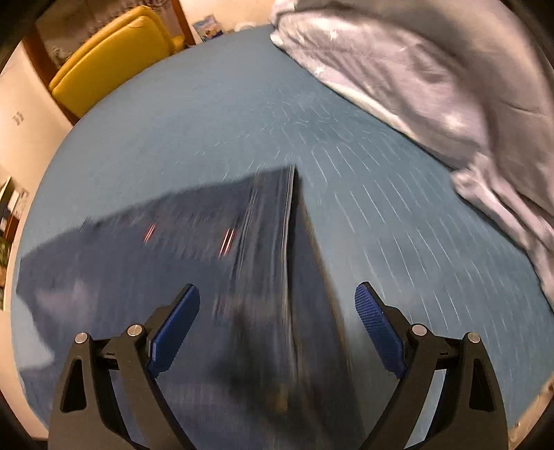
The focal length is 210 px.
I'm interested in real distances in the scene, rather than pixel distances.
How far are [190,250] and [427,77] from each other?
13.10 inches

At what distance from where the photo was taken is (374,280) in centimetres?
17.4

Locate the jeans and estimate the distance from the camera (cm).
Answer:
(270, 242), 18.9 cm

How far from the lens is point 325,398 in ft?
0.411

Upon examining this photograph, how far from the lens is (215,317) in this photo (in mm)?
160

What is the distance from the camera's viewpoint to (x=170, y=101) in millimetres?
410

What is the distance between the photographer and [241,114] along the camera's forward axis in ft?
1.027

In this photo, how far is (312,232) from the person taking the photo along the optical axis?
20.3cm

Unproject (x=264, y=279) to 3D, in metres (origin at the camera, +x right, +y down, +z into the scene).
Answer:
(-0.012, 0.040, 0.172)

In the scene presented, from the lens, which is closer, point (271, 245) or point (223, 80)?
point (271, 245)

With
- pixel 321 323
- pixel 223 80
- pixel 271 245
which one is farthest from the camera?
pixel 223 80

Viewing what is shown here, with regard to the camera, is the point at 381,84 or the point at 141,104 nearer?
the point at 381,84

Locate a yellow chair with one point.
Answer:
(111, 59)

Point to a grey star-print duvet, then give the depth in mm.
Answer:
(433,87), 159 mm

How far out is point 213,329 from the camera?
6.07 inches

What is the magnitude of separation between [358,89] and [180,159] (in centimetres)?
30.4

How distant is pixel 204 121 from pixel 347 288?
0.344 meters

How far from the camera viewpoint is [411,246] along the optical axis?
182 millimetres

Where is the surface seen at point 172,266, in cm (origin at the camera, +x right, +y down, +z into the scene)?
(-10.5, 3.5, 19.0)

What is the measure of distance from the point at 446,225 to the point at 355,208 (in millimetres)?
112
